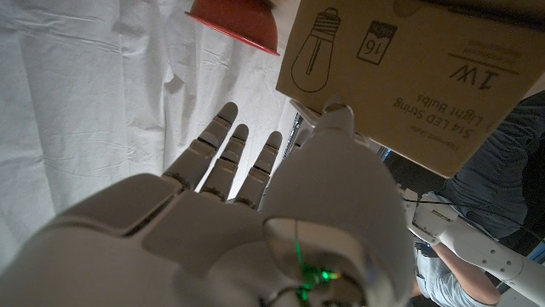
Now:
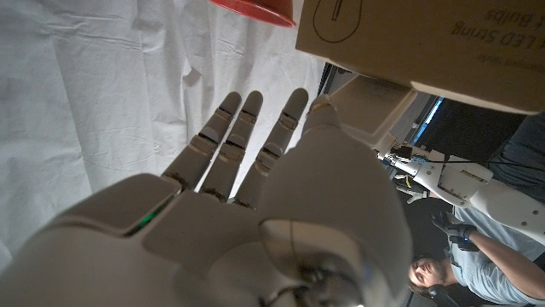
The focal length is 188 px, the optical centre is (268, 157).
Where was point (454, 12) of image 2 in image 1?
[399, 89]
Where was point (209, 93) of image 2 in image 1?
[190, 101]
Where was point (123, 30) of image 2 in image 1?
[103, 32]
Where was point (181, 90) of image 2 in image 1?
[162, 97]
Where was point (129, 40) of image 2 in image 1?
[107, 43]
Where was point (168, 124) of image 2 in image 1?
[144, 129]
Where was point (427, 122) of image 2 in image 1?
hidden
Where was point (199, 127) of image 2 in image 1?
[180, 134]
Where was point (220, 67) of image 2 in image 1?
[204, 77]
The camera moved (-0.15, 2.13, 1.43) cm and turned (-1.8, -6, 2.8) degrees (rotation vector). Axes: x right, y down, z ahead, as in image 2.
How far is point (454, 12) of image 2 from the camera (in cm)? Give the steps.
Match in image 1: (399, 89)
Lens distortion: small, but non-square pixels can throw off triangulation
Depth ~ 10.2 cm
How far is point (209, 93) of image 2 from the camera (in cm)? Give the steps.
Match in image 1: (190, 101)
Lens distortion: small
Corrected for the turn = (190, 101) rotated by (1.8, 6, -2.8) degrees = (209, 100)
Parallax in y = 100 - 93 = 7 px, too small to triangulate
Depth ~ 72.7 cm
